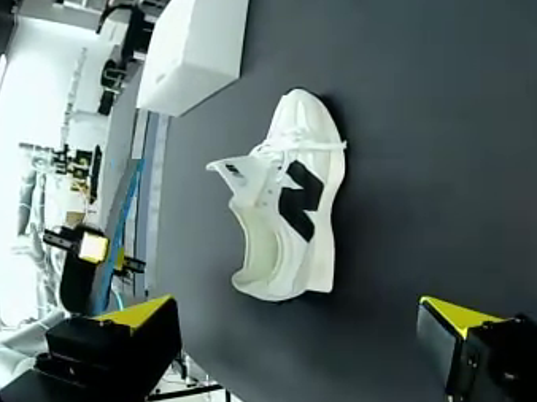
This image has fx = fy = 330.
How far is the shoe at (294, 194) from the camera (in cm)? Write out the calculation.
True size ≈ 14.5 cm
Edges: (230, 208), (341, 184)
Size in the image = √((341 − 230)² + (208 − 184)²) = 114 px
Distance from the camera = focal length × true size ÷ size in the image = 330 × 14.5 ÷ 114 = 42.0 cm
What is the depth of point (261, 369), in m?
0.529
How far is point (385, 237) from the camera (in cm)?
37.8
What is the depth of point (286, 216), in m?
0.398
